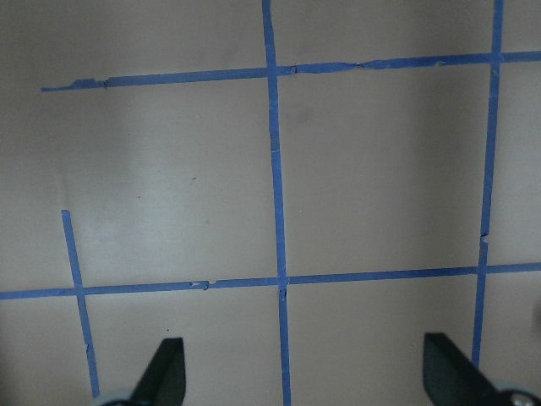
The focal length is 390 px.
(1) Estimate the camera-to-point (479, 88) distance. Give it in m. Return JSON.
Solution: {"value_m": 0.423}
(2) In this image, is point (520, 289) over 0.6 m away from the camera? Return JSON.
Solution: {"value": false}
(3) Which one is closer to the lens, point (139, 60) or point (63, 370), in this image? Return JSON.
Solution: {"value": "point (139, 60)"}
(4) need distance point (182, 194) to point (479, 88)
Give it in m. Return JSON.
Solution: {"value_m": 0.348}
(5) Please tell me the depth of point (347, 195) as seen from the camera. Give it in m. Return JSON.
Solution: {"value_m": 0.450}
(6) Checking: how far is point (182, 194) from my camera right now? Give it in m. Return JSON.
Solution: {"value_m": 0.450}
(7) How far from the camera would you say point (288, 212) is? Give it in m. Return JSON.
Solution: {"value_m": 0.455}
